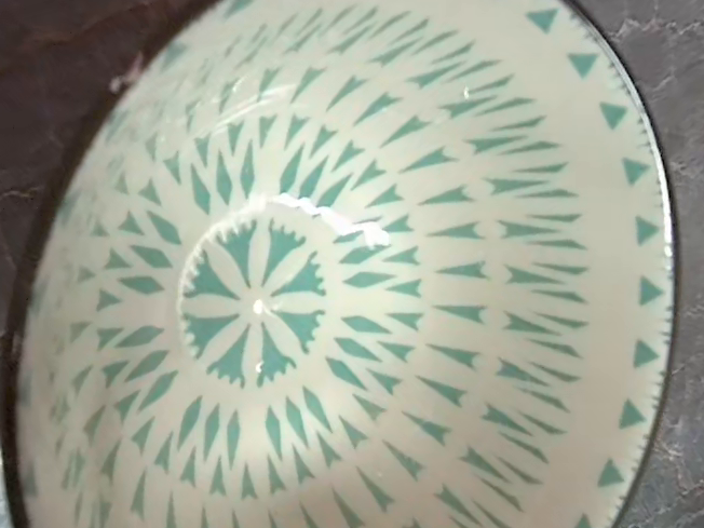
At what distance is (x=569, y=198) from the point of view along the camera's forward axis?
5.88 inches

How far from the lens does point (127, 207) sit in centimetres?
12.8

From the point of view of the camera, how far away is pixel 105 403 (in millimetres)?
128

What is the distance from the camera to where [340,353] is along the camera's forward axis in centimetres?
16.2

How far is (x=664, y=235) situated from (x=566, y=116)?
2.8cm

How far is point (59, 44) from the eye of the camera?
0.131 meters

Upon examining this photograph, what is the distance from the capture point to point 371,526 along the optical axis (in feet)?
0.514

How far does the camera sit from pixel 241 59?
0.123 metres

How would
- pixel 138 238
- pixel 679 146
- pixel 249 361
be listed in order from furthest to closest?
pixel 679 146 → pixel 249 361 → pixel 138 238

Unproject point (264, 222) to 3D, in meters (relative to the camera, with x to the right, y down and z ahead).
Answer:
(-0.019, -0.008, 0.148)

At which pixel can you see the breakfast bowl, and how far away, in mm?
(339, 327), 161 mm

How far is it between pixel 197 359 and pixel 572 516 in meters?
0.080

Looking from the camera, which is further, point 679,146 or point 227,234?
point 679,146

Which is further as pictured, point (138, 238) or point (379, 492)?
point (379, 492)

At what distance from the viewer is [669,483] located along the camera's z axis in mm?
260

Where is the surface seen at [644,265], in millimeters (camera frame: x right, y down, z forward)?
(53, 0, 149)

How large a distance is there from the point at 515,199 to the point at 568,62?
29 millimetres
